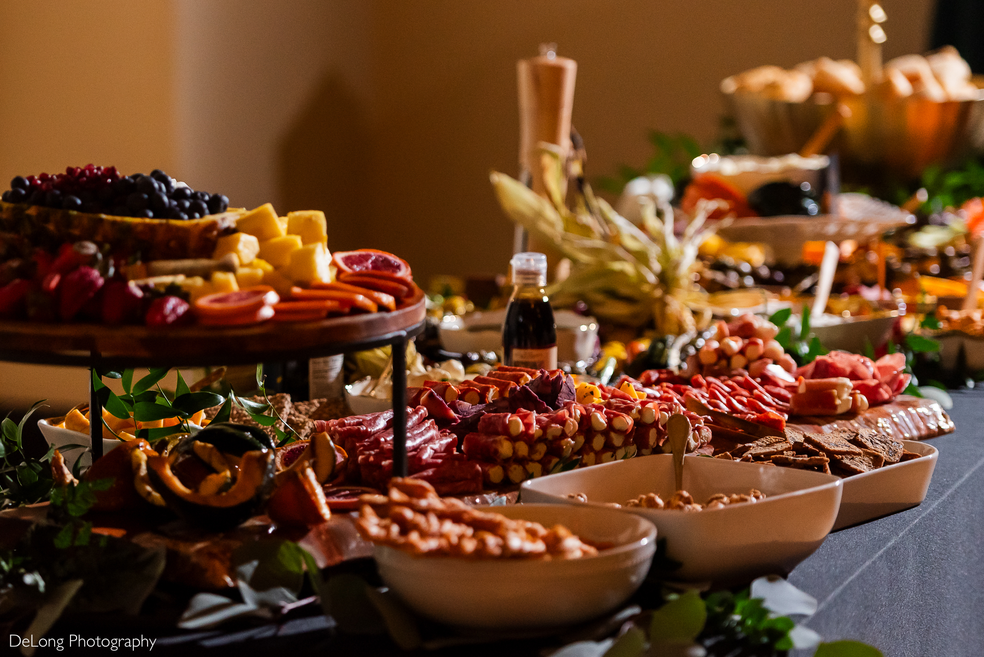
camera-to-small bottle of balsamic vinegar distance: 1415 millimetres.
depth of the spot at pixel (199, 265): 1036 millimetres.
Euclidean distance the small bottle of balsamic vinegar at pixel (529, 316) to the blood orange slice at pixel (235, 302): 472 millimetres.
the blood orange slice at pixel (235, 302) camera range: 995 millimetres.
